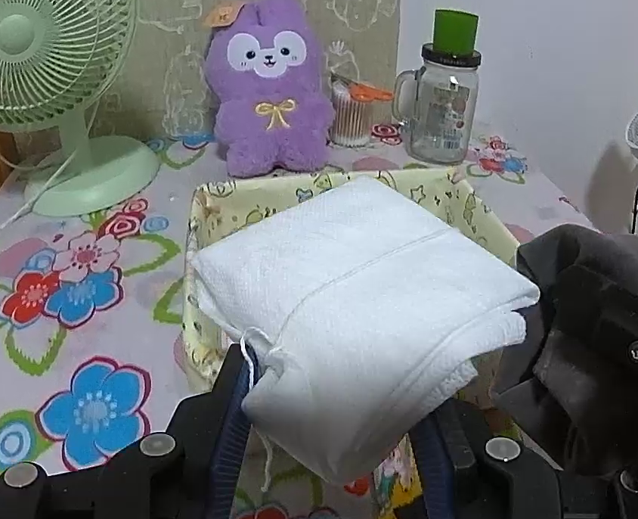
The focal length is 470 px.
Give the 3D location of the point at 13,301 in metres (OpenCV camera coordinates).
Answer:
(-0.269, 0.040, 0.346)

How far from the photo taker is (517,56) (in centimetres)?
62.1

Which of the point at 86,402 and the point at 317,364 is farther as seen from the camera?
the point at 86,402

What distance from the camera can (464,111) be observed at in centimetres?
51.3

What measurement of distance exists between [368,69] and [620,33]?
0.474 m

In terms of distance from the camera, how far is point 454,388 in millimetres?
92

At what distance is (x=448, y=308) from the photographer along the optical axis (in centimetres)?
10.0

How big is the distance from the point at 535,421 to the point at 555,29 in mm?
711

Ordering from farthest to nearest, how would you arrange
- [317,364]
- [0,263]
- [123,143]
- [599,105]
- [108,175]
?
[599,105] → [123,143] → [108,175] → [0,263] → [317,364]

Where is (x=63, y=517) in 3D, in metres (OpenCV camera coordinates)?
(-0.045, 0.046, 0.064)

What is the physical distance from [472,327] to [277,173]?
0.452m

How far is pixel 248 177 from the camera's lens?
51.4 cm

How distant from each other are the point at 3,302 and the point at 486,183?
1.725 ft

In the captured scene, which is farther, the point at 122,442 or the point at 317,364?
the point at 122,442

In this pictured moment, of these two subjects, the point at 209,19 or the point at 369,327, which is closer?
the point at 369,327

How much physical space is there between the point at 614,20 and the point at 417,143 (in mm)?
467

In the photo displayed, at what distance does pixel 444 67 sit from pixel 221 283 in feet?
1.493

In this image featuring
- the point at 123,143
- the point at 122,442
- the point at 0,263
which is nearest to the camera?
the point at 122,442

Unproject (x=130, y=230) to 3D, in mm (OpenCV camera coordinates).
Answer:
(-187, -27, 434)

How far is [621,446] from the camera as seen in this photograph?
0.269 feet

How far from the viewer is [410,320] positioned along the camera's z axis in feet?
0.324

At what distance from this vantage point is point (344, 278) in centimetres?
11.2

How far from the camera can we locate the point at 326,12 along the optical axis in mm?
544
